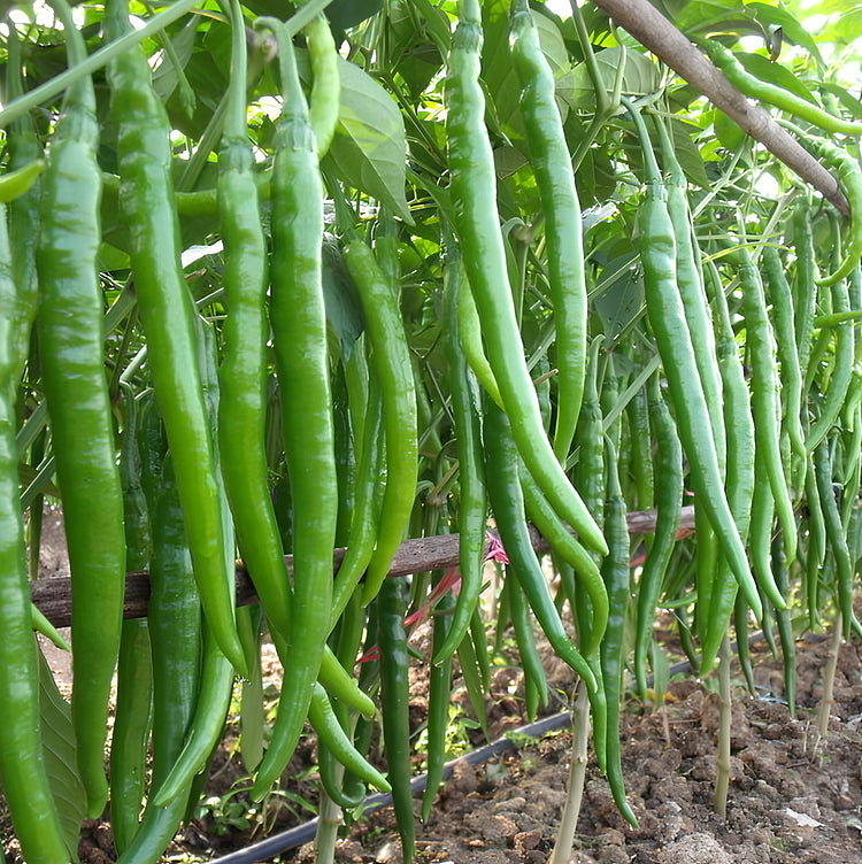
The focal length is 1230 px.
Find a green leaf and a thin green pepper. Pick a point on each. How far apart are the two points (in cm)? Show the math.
Green leaf: pixel (61, 758), depth: about 52.1 cm
Thin green pepper: pixel (303, 403), depth: about 39.5 cm
Offset across the image: about 18.8 cm
Depth offset = 52.1 - 39.5 = 12.6 cm
Straight-line distance = sqrt(offset across the image^2 + depth offset^2) = sqrt(18.8^2 + 12.6^2) = 22.6 cm
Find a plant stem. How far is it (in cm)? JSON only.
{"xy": [724, 732], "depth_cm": 112.0}
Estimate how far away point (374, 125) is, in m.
0.473
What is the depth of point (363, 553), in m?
0.469
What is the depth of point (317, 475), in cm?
39.7
